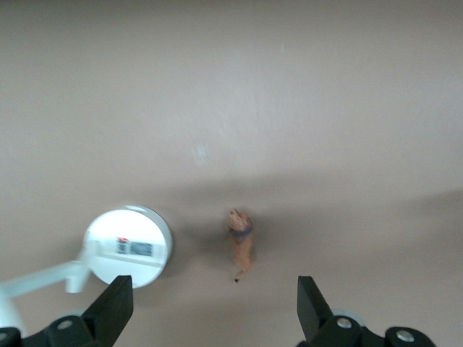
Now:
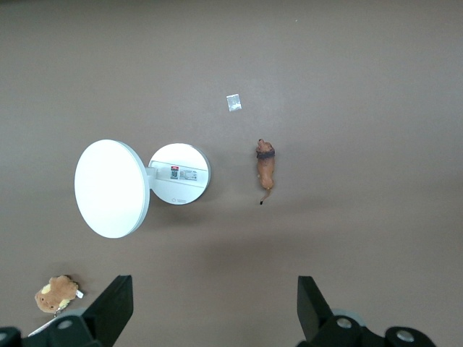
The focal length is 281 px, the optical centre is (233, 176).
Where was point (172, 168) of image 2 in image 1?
[119, 239]
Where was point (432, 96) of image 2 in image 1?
[452, 148]
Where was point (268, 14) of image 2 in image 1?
[245, 39]
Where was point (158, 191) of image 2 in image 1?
[100, 271]
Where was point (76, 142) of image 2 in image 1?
out of view
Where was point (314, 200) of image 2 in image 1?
[303, 276]
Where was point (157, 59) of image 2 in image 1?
[98, 95]
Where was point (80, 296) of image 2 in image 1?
out of view
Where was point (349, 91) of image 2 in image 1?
[349, 140]
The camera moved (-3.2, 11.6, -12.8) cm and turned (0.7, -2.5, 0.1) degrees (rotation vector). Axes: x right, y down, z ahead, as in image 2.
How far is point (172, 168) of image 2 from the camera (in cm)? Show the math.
Match in image 1: (119, 239)
Lens distortion: small
Without the rotation = (119, 239) rotated by (-0.7, 2.5, -0.1) degrees = (133, 242)
Parallax in y = 242 - 168 = 74 px
Pixels from centre = 242 - 176 = 66 px
Depth = (focal length * move down - pixels from centre * move ahead) / parallax = (281 * 11.6 - 66 * (-12.8)) / 74 = (3259.6 - (-844.8)) / 74 = 4104.4 / 74 = 55.5 cm
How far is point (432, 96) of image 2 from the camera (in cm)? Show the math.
Match in image 1: (452, 148)
Lens distortion: small
Without the rotation = (452, 148) rotated by (-0.7, 2.5, -0.1) degrees = (472, 150)
Parallax in y = 150 - 96 = 54 px
Pixels from centre = 150 - 176 = -26 px
Depth = (focal length * move down - pixels from centre * move ahead) / parallax = (281 * 11.6 - (-26) * (-12.8)) / 54 = (3259.6 - 332.8) / 54 = 2926.8 / 54 = 54.2 cm
